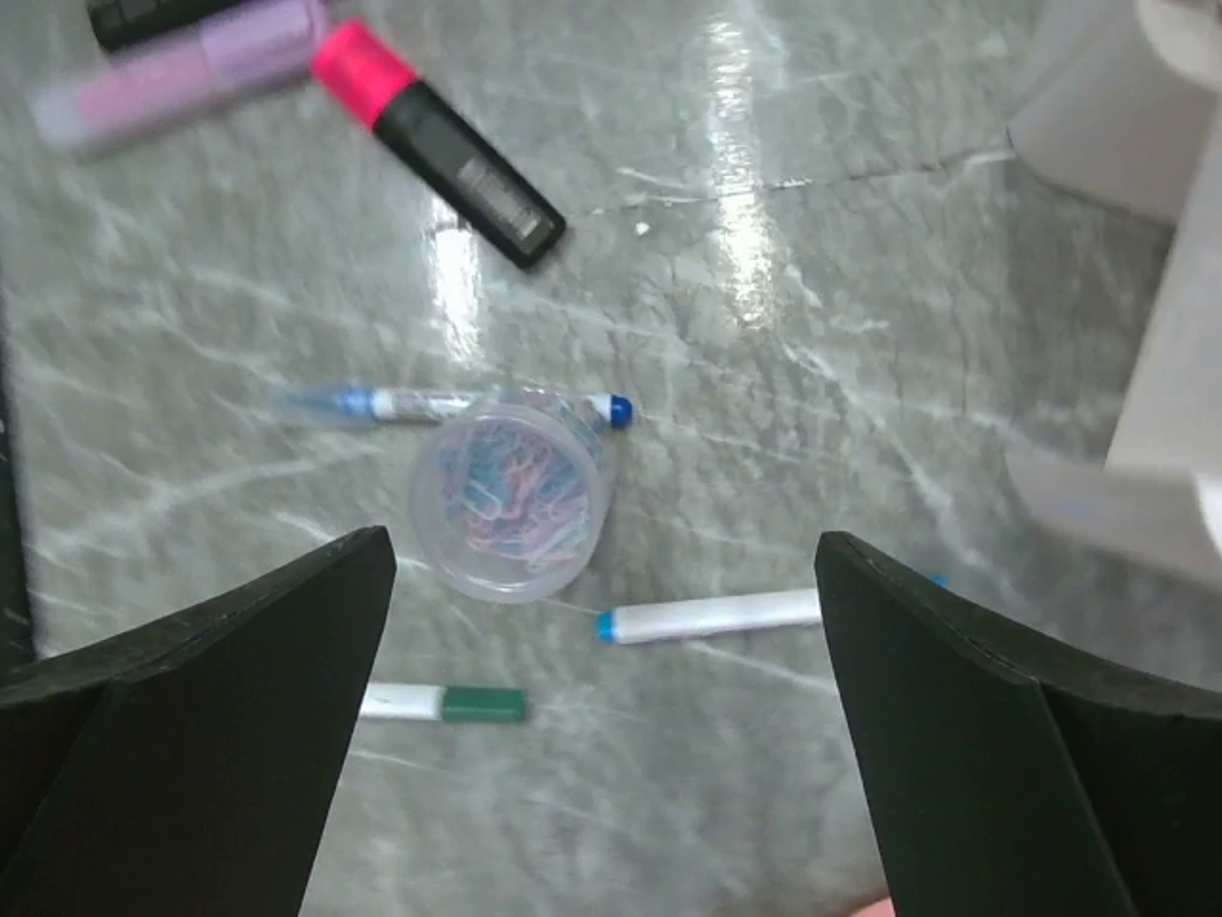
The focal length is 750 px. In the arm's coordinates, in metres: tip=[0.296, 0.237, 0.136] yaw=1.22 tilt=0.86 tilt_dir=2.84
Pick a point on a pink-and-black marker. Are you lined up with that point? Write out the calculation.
Pink-and-black marker: at (440, 134)
Where the gripper would land if lowered vertically: (634, 501)
Offset right in the picture ≈ -0.066 m
Offset up in the picture ≈ 0.128 m
Picture right, in the arm's axes = (cos(yaw), sin(yaw)) = (cos(1.22), sin(1.22)) = (0.344, 0.939)
Picture up, in the arm's axes = (-sin(yaw), cos(yaw)) = (-0.939, 0.344)
Move = offset right × picture right + offset up × picture up = -0.066 × (0.344, 0.939) + 0.128 × (-0.939, 0.344) = (-0.143, -0.018) m
Target = tip + move = (0.296, 0.237) + (-0.143, -0.018) = (0.153, 0.219) m
Distance to move = √((-0.143)² + (-0.018)²) = 0.144 m
Lined up (within 0.02 m)? 0.144 ≥ 0.02, so no
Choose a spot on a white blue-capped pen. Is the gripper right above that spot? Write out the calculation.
White blue-capped pen: at (707, 618)
Where the gripper would land if lowered vertically: (634, 501)
Offset right in the picture ≈ 0.026 m
Offset up in the picture ≈ -0.042 m
Picture right, in the arm's axes = (cos(yaw), sin(yaw)) = (cos(1.22), sin(1.22)) = (0.344, 0.939)
Picture up, in the arm's axes = (-sin(yaw), cos(yaw)) = (-0.939, 0.344)
Move = offset right × picture right + offset up × picture up = 0.026 × (0.344, 0.939) + (-0.042) × (-0.939, 0.344) = (0.048, 0.010) m
Target = tip + move = (0.296, 0.237) + (0.048, 0.010) = (0.344, 0.247) m
Distance to move = √(0.048² + 0.010²) = 0.049 m
Lined up (within 0.02 m)? 0.049 ≥ 0.02, so no
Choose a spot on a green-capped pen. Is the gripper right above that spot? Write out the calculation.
Green-capped pen: at (443, 705)
Where the gripper would land if lowered vertically: (634, 501)
Offset right in the picture ≈ -0.070 m
Offset up in the picture ≈ -0.074 m
Picture right, in the arm's axes = (cos(yaw), sin(yaw)) = (cos(1.22), sin(1.22)) = (0.344, 0.939)
Picture up, in the arm's axes = (-sin(yaw), cos(yaw)) = (-0.939, 0.344)
Move = offset right × picture right + offset up × picture up = -0.070 × (0.344, 0.939) + (-0.074) × (-0.939, 0.344) = (0.045, -0.091) m
Target = tip + move = (0.296, 0.237) + (0.045, -0.091) = (0.341, 0.146) m
Distance to move = √(0.045² + (-0.091)²) = 0.102 m
Lined up (within 0.02 m)? 0.102 ≥ 0.02, so no
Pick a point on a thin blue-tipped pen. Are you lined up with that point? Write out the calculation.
Thin blue-tipped pen: at (382, 404)
Where the gripper would land if lowered vertically: (634, 501)
Offset right in the picture ≈ -0.091 m
Offset up in the picture ≈ 0.035 m
Picture right, in the arm's axes = (cos(yaw), sin(yaw)) = (cos(1.22), sin(1.22)) = (0.344, 0.939)
Picture up, in the arm's axes = (-sin(yaw), cos(yaw)) = (-0.939, 0.344)
Move = offset right × picture right + offset up × picture up = -0.091 × (0.344, 0.939) + 0.035 × (-0.939, 0.344) = (-0.064, -0.073) m
Target = tip + move = (0.296, 0.237) + (-0.064, -0.073) = (0.232, 0.164) m
Distance to move = √((-0.064)² + (-0.073)²) = 0.097 m
Lined up (within 0.02 m)? 0.097 ≥ 0.02, so no
